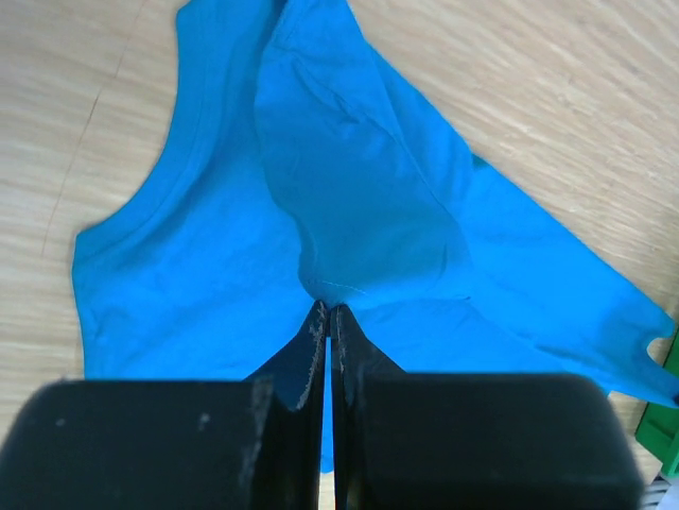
### Camera-to-spot at pixel (197,447) range, in centimeters?
3.0

### I'm checking: the teal cloth at (350,191) further than 12 cm from the camera? Yes or no?
yes

### For the log: distance between the spot at pixel (55,168) and the teal cloth at (350,191), in centimeters?
17.5

### How far back from the lens is the spot at pixel (5,413), in centimeters?
27.4

### Now determine: the spot at pixel (175,72) or the spot at pixel (300,475), which is farther from the camera?
spot at pixel (175,72)

